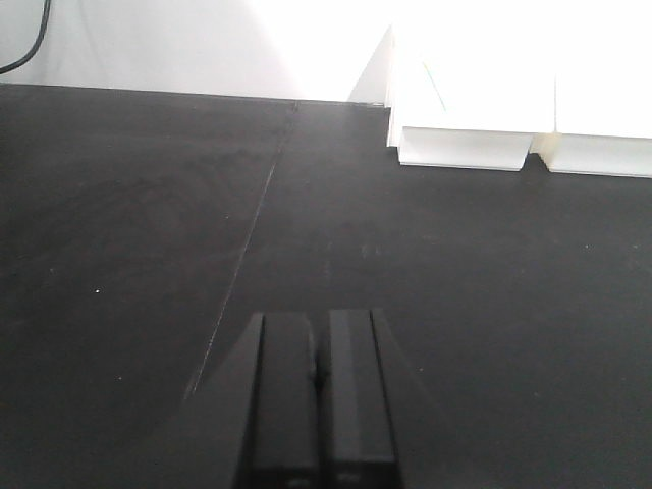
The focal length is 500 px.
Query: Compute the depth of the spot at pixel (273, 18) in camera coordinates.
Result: It's about 68.0cm away.
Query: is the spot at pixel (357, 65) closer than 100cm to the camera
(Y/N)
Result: Y
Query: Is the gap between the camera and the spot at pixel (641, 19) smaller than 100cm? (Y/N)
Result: Y
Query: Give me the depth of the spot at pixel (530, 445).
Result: About 26.8cm from the camera.
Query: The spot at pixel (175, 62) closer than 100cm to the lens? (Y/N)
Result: Y
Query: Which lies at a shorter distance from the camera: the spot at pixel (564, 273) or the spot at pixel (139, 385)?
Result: Pretty sure it's the spot at pixel (139, 385).
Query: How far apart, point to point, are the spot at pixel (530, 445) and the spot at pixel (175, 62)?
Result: That's roughly 65.1cm.
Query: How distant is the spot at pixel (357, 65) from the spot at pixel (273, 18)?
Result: roughly 12.9cm
